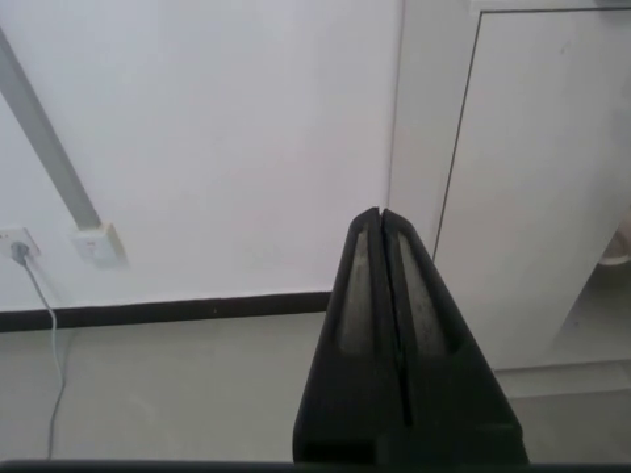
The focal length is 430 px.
between the spot at x=442, y=117 and the spot at x=564, y=352 which is further from camera

spot at x=564, y=352

camera to the spot at x=627, y=418 distance pls
[cm]

78.8

How big is the depth gap between the spot at x=330, y=120 and the spot at x=597, y=245 (cm)?

15.1

Guess how far the spot at x=65, y=71 is from the lens. [cm]

61.2

